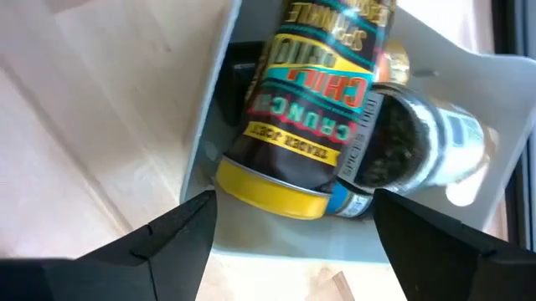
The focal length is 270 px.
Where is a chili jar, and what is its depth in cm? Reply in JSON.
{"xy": [314, 99], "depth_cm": 10.6}
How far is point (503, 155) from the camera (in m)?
0.173
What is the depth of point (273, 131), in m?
0.106
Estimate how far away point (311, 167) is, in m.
0.109
